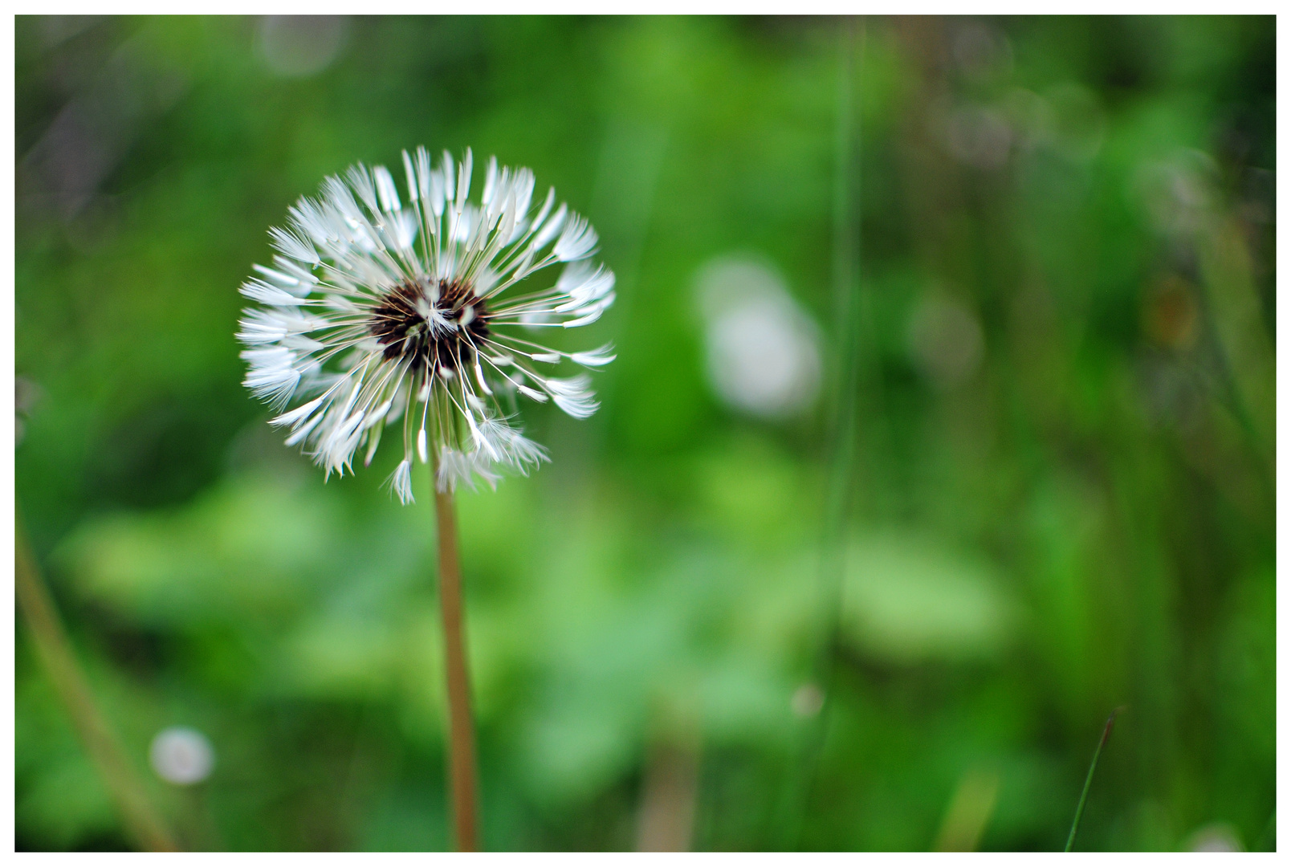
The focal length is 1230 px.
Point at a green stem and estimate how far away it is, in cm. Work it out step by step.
Location: (458, 677)
Opposite edges: (434, 465), (465, 848)
Size in the image = sqrt((465 - 434)^2 + (848 - 465)^2) = 384 px
True size: about 4.2 cm
Depth = focal length * true size / size in the image = 1230 * 4.2 / 384 = 13.5 cm
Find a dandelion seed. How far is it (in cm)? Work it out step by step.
Location: (421, 316)
Opposite edges: (248, 363), (612, 272)
Size in the image = sqrt((612 - 248)^2 + (363 - 272)^2) = 375 px
True size: about 4.1 cm
Depth = focal length * true size / size in the image = 1230 * 4.1 / 375 = 13.4 cm
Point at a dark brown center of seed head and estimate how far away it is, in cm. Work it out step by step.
Location: (433, 331)
Opposite edges: (368, 324), (487, 325)
Size in the image = sqrt((487 - 368)^2 + (325 - 324)^2) = 119 px
True size: about 1.3 cm
Depth = focal length * true size / size in the image = 1230 * 1.3 / 119 = 13.4 cm
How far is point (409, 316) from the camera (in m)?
0.133
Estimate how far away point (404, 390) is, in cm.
13.9
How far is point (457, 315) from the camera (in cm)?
13.1
